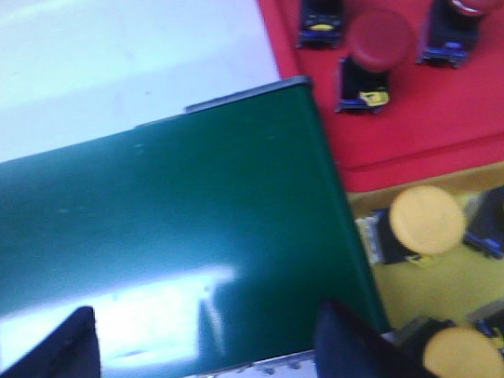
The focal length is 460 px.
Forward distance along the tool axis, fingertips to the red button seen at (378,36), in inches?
7
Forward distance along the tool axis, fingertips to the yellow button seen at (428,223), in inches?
5
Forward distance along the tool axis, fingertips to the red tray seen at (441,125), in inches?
9
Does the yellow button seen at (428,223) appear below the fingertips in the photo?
Nope
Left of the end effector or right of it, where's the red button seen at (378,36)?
right
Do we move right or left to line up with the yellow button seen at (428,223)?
right
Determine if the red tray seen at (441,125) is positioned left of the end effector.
Nope
